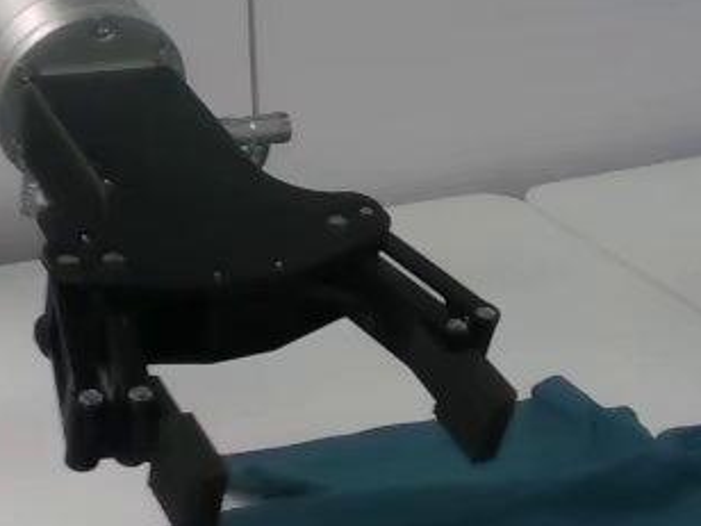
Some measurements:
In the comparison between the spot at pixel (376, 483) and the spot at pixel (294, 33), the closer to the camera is the spot at pixel (376, 483).
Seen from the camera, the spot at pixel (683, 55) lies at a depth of 99cm.
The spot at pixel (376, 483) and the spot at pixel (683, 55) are 52cm apart.
